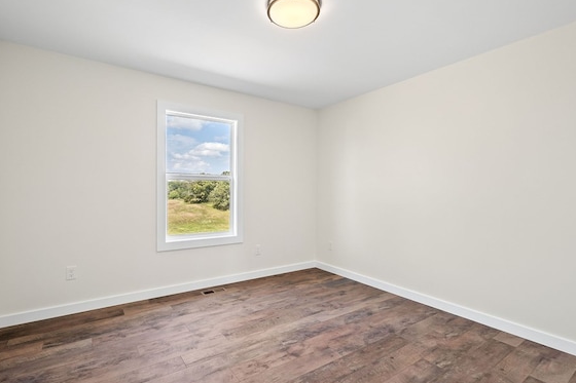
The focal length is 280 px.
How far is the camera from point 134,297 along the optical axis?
117 inches

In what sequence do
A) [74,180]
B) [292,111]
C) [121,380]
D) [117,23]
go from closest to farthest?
[121,380], [117,23], [74,180], [292,111]

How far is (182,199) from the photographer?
342 centimetres

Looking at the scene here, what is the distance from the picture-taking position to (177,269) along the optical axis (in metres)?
3.27

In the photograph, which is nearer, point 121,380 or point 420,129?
point 121,380

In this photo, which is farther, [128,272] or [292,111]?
[292,111]

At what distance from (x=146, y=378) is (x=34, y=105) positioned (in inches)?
99.8

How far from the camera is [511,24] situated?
228cm

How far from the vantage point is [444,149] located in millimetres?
3031

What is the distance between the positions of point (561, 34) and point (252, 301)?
357cm

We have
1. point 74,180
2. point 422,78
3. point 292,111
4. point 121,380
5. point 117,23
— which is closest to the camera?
point 121,380

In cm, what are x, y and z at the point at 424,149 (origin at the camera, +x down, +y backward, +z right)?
(-46, -321, 149)

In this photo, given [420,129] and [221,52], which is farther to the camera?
[420,129]

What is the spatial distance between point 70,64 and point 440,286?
4329mm

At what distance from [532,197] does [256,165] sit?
290cm

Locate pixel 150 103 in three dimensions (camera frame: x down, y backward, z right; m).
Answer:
(-0.99, -3.08, -1.54)

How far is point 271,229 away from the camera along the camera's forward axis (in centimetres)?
409

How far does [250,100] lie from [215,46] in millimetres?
1334

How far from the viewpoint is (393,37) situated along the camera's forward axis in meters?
2.44

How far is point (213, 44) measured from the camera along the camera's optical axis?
2503 millimetres

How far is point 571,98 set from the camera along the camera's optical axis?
7.50ft

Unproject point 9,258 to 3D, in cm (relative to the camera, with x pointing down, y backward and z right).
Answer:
(59, -237, -246)

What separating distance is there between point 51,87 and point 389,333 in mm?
3786
